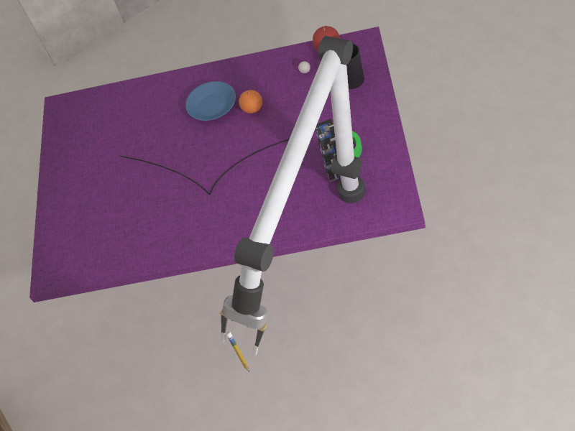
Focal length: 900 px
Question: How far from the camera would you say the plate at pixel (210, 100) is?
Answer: Its depth is about 2.51 metres.

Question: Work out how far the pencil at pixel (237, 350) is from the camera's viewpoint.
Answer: Around 1.85 metres.

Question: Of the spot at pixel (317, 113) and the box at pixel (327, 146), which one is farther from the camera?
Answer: The box at pixel (327, 146) sits farther back.

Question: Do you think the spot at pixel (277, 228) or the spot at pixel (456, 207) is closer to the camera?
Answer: The spot at pixel (277, 228), it seems.

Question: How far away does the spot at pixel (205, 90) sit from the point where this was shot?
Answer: I'd estimate 2.53 metres.

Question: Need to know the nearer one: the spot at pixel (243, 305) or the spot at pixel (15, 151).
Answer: The spot at pixel (243, 305), it seems.

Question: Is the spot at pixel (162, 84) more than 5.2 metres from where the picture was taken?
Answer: Nope.

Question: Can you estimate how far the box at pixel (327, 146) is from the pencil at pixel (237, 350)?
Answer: Straight line: 0.58 metres.

